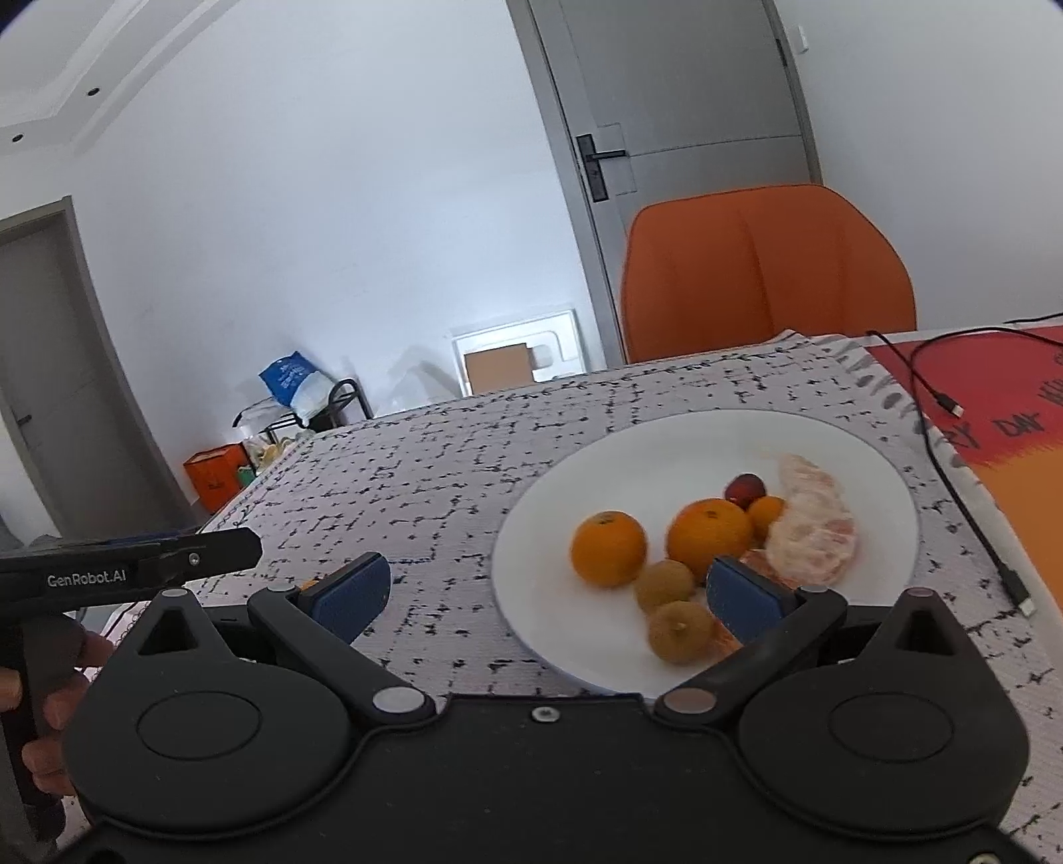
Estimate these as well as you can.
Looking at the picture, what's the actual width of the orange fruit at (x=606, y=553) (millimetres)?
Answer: 37 mm
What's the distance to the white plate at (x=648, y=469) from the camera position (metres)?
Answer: 0.295 m
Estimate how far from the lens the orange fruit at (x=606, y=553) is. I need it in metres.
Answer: 0.228 m
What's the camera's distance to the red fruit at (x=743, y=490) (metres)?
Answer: 0.242 m
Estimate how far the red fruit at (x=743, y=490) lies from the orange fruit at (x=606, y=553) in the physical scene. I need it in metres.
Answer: 0.080 m
